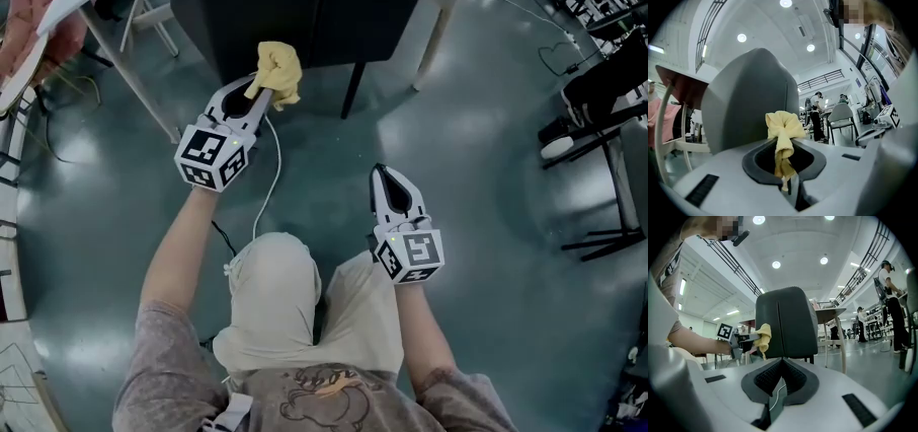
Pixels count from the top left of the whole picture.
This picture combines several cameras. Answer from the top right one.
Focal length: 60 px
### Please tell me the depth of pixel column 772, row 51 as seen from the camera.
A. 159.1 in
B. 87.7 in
A. 159.1 in

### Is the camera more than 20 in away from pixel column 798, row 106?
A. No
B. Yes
A. No

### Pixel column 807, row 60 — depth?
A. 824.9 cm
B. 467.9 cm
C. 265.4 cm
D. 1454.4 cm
B. 467.9 cm

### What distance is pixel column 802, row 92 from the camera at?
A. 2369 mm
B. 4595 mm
B. 4595 mm

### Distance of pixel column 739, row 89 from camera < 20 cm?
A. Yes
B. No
A. Yes

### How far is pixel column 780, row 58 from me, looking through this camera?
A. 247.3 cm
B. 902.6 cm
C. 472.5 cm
C. 472.5 cm

